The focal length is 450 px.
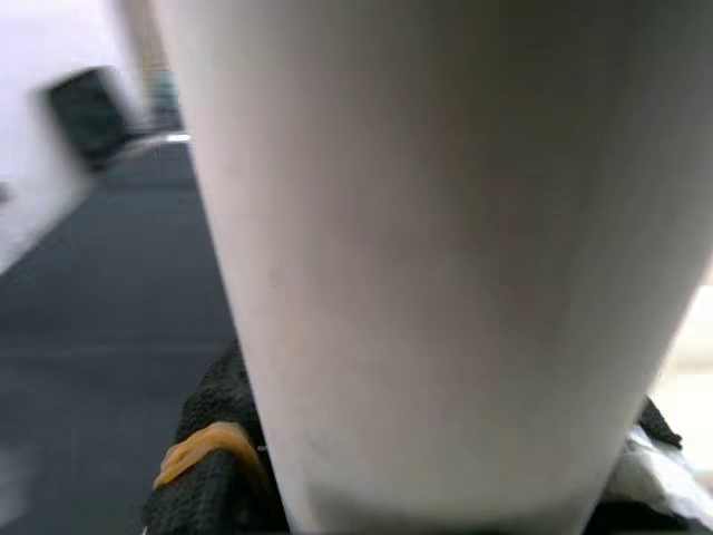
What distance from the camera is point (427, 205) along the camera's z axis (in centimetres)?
4.2

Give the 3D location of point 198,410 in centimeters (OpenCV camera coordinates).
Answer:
(-2.2, 2.0, 6.2)

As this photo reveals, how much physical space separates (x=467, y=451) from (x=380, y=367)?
0.65 inches

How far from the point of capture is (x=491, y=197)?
0.042 meters

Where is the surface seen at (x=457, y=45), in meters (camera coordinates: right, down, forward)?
(0.008, -0.018, 0.037)

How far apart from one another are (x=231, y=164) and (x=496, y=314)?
0.102 ft

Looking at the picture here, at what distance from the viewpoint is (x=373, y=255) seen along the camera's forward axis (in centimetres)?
4.5

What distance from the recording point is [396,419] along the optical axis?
0.054 m

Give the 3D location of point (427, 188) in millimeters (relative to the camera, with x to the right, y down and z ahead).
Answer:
(6, -7, 42)

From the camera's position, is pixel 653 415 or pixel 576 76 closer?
pixel 576 76

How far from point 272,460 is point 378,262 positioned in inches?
1.33

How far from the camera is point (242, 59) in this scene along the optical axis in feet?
0.132

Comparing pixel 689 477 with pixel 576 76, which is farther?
pixel 689 477

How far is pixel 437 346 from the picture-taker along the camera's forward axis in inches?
1.90

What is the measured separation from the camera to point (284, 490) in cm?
6.1

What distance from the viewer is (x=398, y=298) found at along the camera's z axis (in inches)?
1.83

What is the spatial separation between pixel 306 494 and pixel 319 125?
0.153ft

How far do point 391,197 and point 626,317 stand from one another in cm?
2.8

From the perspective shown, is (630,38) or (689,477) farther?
(689,477)

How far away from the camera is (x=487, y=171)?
4.1 centimetres

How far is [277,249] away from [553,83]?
3.1 cm
